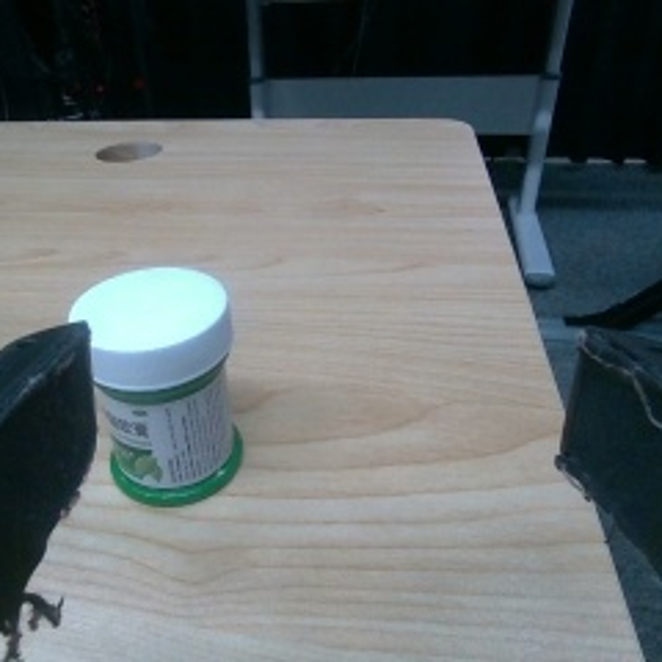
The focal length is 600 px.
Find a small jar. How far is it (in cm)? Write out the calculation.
Position in the image: (155, 310)
Opposite edges: (139, 272), (199, 496)
Apparent span = sqrt((199 - 139)^2 + (496 - 272)^2) = 232 px
Actual span ≈ 6.4 cm
Depth = focal length * actual span / apparent span = 600 * 6.4 / 232 = 16.6 cm
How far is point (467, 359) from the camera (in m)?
0.215
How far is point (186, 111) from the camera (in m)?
1.808
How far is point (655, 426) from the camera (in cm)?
7.7
